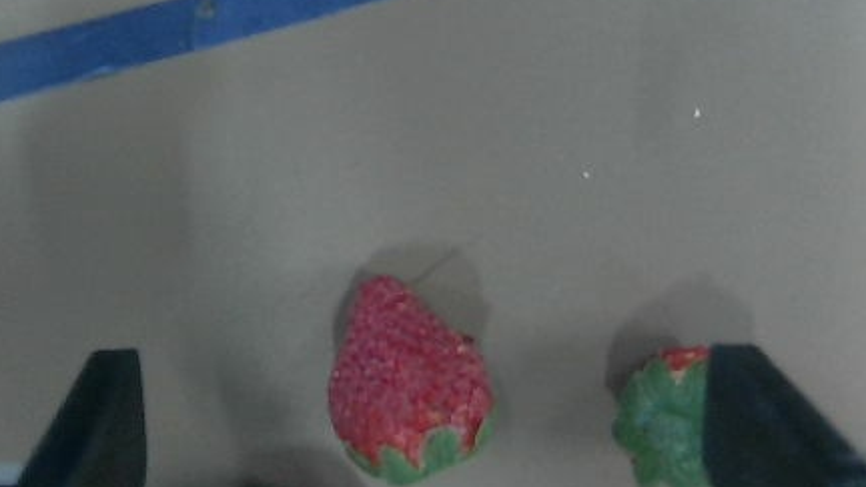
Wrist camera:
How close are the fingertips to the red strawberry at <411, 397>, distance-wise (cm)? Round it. 1 cm
